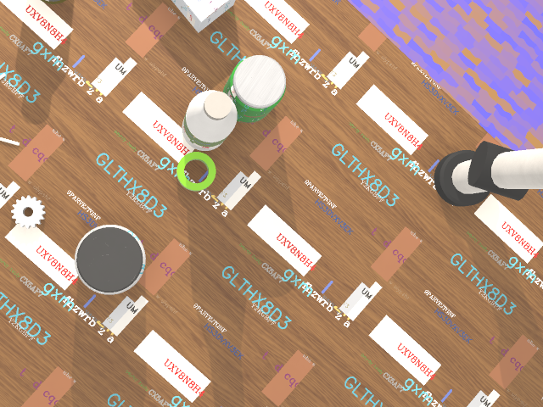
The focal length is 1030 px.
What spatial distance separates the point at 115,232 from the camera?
4.012 feet

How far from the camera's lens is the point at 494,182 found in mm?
1214

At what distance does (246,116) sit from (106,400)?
0.407m

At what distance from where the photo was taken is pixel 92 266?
3.996 feet

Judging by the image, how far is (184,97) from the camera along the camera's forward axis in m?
1.357

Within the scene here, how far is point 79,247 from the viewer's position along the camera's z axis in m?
1.219

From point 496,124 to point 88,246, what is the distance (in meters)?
1.311

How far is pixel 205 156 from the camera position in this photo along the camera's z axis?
52.69 inches

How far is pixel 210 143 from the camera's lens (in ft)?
4.129

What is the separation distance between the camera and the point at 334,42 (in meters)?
1.386

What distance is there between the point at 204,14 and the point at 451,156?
1.232 feet

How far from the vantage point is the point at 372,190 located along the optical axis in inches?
54.49

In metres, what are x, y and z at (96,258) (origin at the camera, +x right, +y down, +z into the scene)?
(-0.207, 0.065, 1.219)

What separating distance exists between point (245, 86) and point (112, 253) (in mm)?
253

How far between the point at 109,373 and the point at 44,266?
161 millimetres

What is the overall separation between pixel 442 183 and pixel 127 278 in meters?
0.437

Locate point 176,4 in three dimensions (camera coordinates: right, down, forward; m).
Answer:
(-0.125, -0.261, 1.354)

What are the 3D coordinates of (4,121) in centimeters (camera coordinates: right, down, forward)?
(-34.3, -10.5, 132.6)
